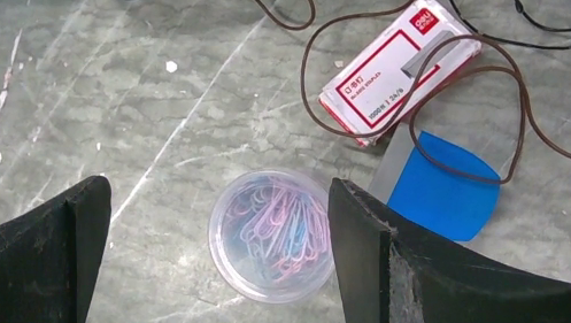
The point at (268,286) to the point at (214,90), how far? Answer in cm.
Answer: Approximately 11.6 cm.
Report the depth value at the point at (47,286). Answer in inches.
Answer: Close to 3.9 in.
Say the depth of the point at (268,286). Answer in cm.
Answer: Around 22.4 cm.
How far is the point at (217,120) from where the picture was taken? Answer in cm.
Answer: The depth is 28.1 cm.
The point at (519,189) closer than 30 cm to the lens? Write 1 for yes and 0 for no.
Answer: 1
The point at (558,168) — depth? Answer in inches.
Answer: 9.6 in, roughly.
